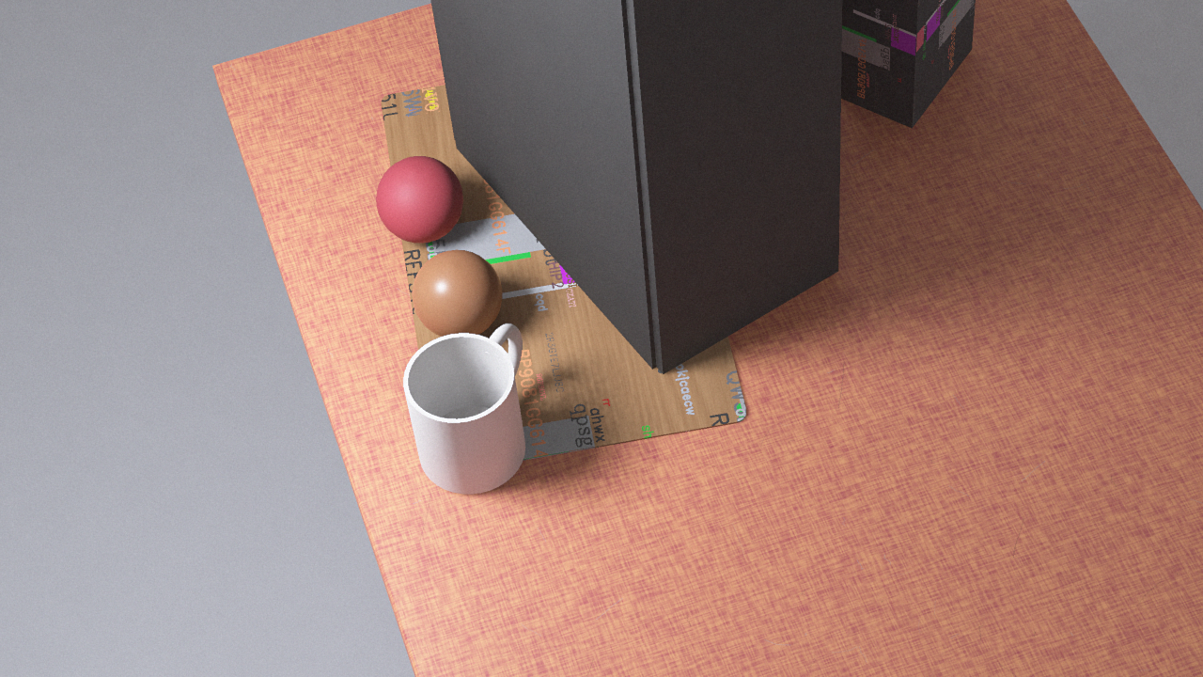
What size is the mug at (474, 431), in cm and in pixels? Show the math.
Actual size ≈ 11.4 cm
Edges: (457, 334), (486, 491)
Apparent size = √((486 − 457)² + (491 − 334)²) = 160 px
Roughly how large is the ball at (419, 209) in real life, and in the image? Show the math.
Actual size ≈ 6.5 cm
Edges: (419, 156), (419, 242)
Apparent size = 242 − 156 = 86 px
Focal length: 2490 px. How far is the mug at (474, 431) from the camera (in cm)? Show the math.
Distance from the camera = focal length × actual size ÷ apparent size = 2490 × 11.4 ÷ 160 = 177.4 cm
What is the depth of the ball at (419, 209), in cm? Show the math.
Distance from the camera = focal length × actual size ÷ apparent size = 2490 × 6.5 ÷ 86 = 188.2 cm
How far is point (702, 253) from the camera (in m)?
1.753
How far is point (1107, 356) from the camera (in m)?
1.813
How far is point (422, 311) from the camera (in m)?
1.826
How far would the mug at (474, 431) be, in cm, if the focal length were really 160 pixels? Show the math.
Distance from the camera = focal length × actual size ÷ apparent size = 160 × 11.4 ÷ 160 = 11.4 cm
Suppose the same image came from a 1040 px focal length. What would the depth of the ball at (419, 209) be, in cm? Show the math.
Distance from the camera = focal length × actual size ÷ apparent size = 1040 × 6.5 ÷ 86 = 78.6 cm
